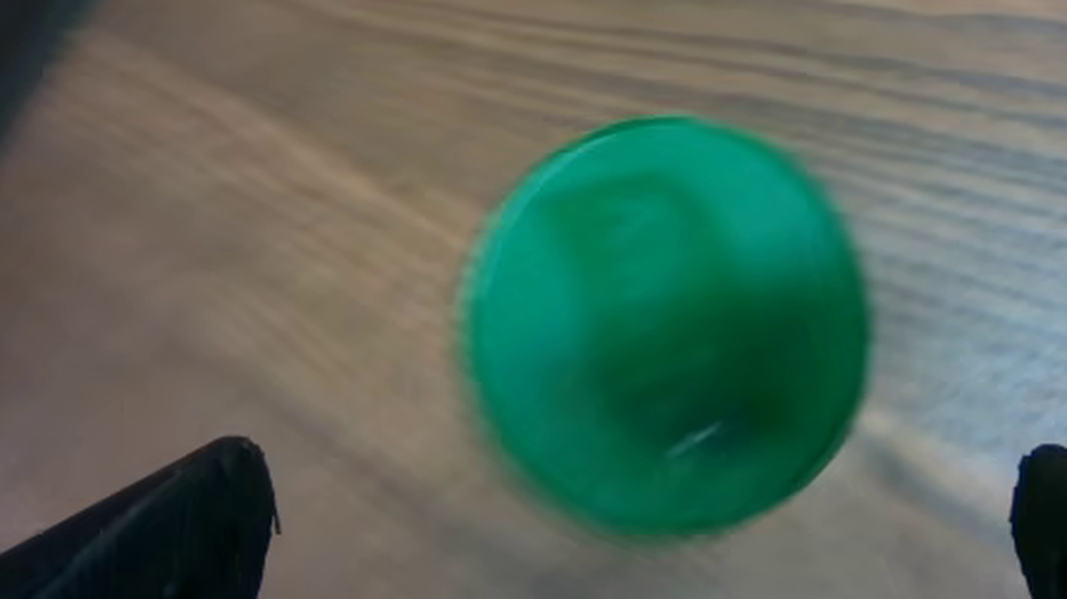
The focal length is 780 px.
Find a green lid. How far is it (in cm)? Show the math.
Location: (667, 299)
Opposite edges: (608, 127), (724, 525)
Size in pixels = sqrt((724 - 608)**2 + (525 - 127)**2) = 415 px
Physical size ~ 6.4 cm
Distance = focal length * physical size / size in pixels = 780 * 6.4 / 415 = 12.0 cm
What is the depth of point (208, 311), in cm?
24.0
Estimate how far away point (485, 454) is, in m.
0.206
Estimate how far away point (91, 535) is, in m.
0.067
